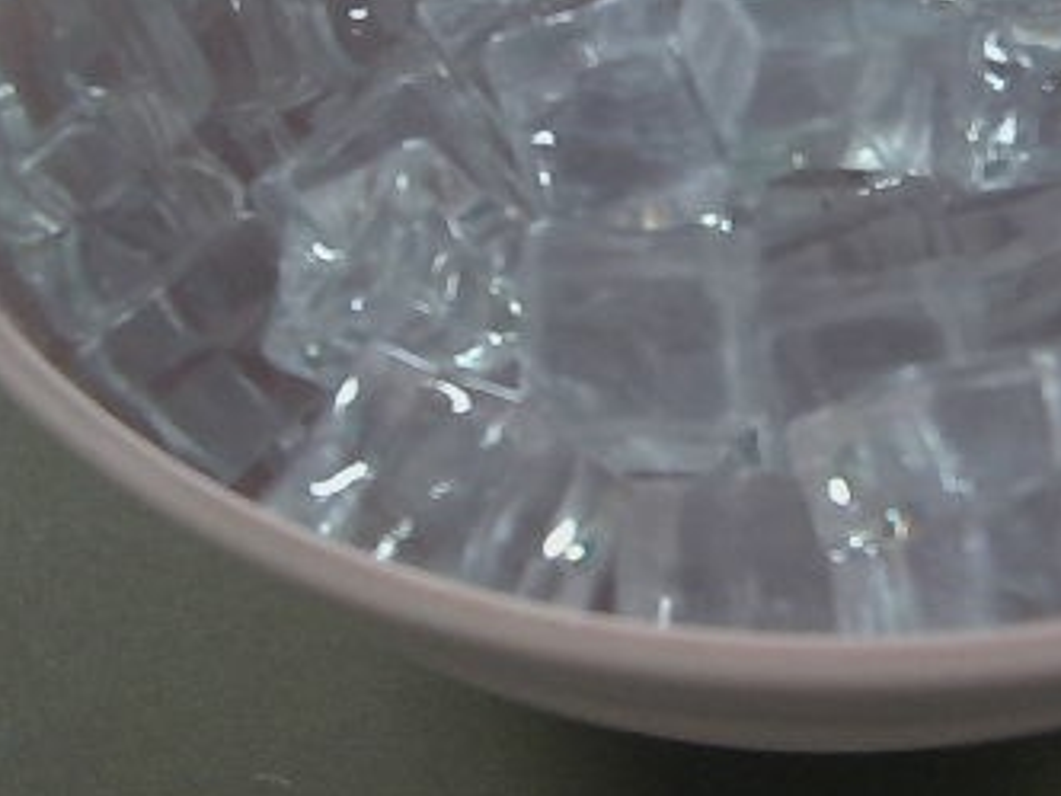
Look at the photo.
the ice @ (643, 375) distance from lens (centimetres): 14
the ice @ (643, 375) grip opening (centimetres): 2
